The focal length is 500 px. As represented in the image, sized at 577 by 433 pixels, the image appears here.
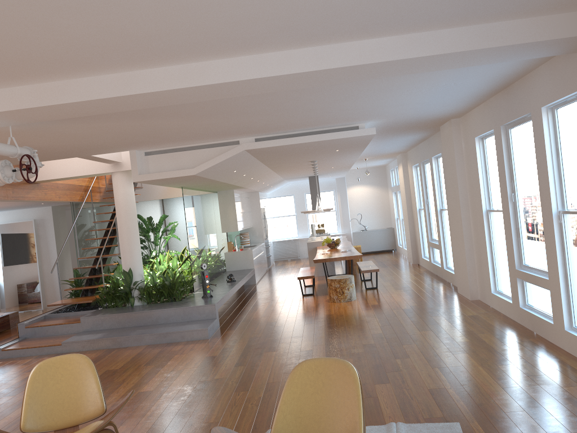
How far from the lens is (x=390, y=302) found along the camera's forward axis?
7950 millimetres

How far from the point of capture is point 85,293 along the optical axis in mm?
8842

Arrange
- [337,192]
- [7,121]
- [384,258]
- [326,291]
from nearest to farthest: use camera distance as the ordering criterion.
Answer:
1. [7,121]
2. [326,291]
3. [384,258]
4. [337,192]

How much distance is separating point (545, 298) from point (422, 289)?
137 inches

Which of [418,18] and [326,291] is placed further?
[326,291]

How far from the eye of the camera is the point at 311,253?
39.0 feet

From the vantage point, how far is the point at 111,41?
3.11 meters

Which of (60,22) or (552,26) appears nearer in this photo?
(60,22)

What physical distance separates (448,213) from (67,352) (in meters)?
6.41

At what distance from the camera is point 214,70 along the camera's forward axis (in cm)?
371

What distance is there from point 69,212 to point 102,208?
227cm

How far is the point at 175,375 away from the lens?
5.38 metres

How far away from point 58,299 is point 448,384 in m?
9.95

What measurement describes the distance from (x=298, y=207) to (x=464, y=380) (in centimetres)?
1262

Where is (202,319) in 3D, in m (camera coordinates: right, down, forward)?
(-1.28, 1.54, 7.46)

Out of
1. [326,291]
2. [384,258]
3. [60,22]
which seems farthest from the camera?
[384,258]

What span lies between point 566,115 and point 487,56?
128cm

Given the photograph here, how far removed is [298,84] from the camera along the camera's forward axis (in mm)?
4006

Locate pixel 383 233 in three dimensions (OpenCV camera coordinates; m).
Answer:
(2.97, 0.52, 15.64)

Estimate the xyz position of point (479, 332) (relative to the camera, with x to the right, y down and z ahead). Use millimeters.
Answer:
(2178, 1329, 5706)

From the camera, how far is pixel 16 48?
3.05m

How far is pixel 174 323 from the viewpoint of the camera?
7.40 metres

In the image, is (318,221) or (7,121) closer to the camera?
(7,121)
